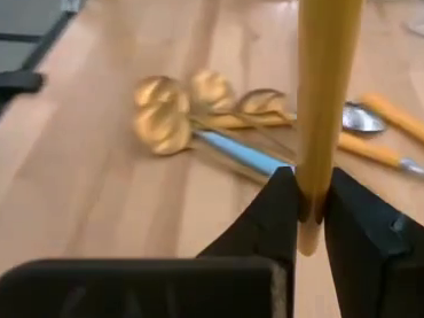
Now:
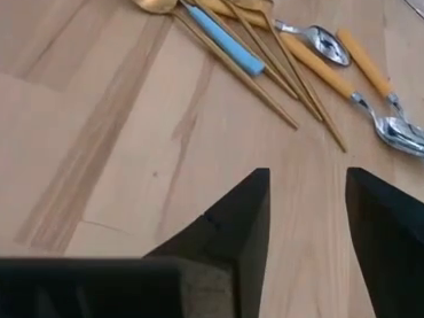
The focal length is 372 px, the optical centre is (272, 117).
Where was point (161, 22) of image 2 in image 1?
[180, 160]
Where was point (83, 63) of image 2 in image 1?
[114, 237]
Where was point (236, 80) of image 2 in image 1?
hidden
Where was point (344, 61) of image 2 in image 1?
[378, 126]
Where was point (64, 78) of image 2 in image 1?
hidden
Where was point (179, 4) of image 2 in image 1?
[193, 135]
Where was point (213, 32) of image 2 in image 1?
[234, 151]
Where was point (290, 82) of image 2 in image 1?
hidden
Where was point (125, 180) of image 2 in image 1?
out of view
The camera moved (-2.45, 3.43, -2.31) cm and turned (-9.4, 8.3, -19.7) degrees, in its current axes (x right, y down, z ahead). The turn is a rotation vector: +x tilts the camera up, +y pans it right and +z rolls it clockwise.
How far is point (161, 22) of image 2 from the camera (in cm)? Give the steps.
In image 1: (180, 160)
Lens distortion: small
With the camera's turn undone = (180, 160) rotated by (9.4, -8.3, 19.7) degrees = (122, 56)
Shift in x = 122 - 161 = -39 px
Pixels from centre = 122 - 272 = -150 px
Depth = (focal length * move right - pixels from centre * move ahead) / shift = (372 * (-2.45) - (-150) * (-2.31)) / (-39) = (-911.4 - 346.5) / (-39) = -1257.9 / (-39) = 32.3 cm
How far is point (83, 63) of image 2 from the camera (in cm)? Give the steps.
In image 1: (114, 237)
Lens distortion: small
With the camera's turn undone = (114, 237) rotated by (9.4, -8.3, 19.7) degrees = (29, 108)
Shift in x = 29 - 83 = -54 px
Pixels from centre = 29 - 272 = -243 px
Depth = (focal length * move right - pixels from centre * move ahead) / shift = (372 * (-2.45) - (-243) * (-2.31)) / (-54) = (-911.4 - 561.33) / (-54) = -1472.73 / (-54) = 27.3 cm
